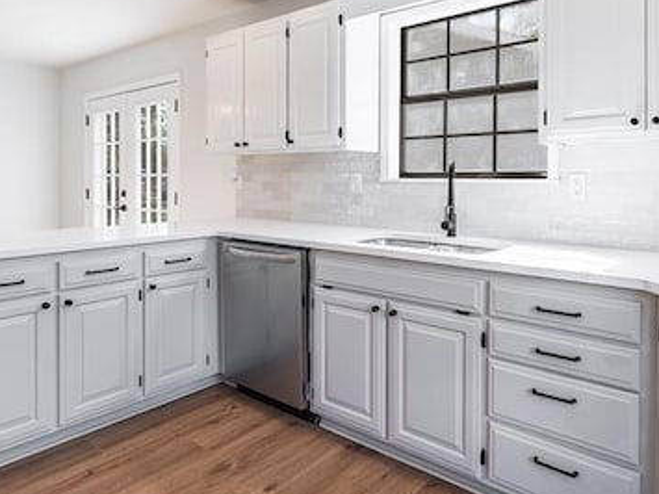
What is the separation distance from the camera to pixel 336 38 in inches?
109

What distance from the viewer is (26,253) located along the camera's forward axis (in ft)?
7.43

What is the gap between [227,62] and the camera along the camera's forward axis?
3.44 metres

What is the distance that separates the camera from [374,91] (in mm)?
2958

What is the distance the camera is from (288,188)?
3.68 meters

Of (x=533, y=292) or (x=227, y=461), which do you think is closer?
(x=533, y=292)

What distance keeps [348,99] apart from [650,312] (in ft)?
6.09

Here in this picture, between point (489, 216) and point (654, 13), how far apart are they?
3.86 feet

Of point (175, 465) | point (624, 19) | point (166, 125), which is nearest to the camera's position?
point (624, 19)

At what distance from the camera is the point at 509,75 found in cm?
252

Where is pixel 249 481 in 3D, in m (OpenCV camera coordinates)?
(-0.31, 0.94, 2.23)

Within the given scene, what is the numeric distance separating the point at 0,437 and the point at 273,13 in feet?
9.57

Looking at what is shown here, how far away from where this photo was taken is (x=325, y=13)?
2.81m

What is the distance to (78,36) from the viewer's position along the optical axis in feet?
15.4

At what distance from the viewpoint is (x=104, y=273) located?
101 inches

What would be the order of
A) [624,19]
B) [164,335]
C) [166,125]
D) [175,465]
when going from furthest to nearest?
1. [166,125]
2. [164,335]
3. [175,465]
4. [624,19]

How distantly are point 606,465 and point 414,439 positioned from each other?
762mm

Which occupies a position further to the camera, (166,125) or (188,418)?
(166,125)

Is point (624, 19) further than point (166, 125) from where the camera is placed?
No

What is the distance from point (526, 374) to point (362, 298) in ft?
2.55

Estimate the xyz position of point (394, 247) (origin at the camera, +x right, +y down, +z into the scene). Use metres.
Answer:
(0.29, 0.00, 2.25)

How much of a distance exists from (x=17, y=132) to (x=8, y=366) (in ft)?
15.4

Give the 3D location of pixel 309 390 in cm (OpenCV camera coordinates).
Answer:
(-9, 70, 265)
